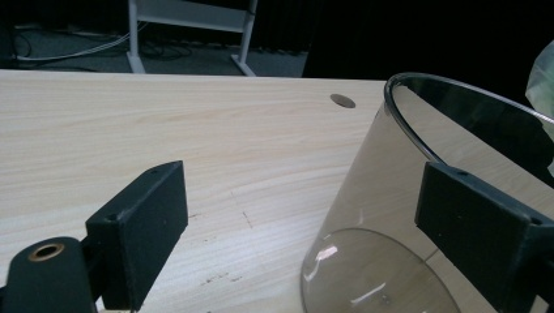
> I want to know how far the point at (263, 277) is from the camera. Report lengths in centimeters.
21.8 centimeters.
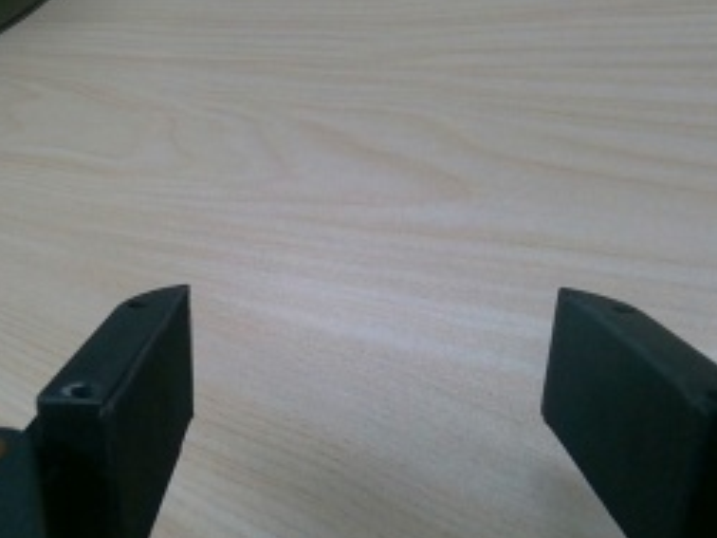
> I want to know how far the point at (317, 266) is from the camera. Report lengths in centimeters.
16.2 centimeters.
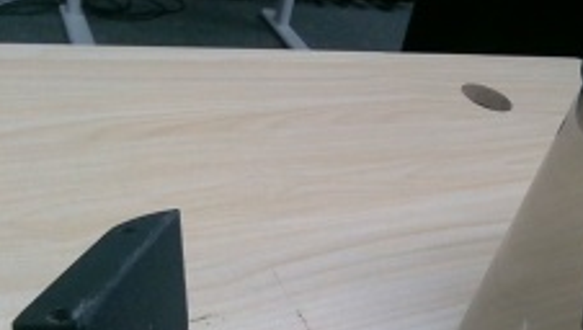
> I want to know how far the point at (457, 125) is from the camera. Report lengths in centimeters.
45.2 centimeters.
